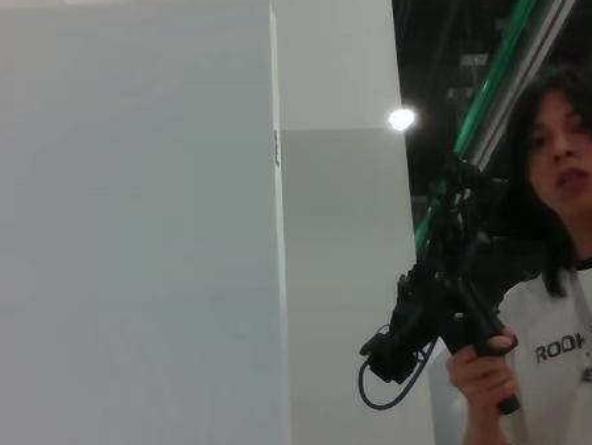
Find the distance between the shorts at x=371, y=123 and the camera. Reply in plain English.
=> The camera can't see the shorts from here.
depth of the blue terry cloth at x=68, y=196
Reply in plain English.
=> I'd need a view that shows the blue terry cloth, and this one doesn't.
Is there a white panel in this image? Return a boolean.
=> true
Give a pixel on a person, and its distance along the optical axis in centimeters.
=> x=572, y=297, 114.5cm
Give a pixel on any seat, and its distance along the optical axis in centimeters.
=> I can't find the seat in this picture.
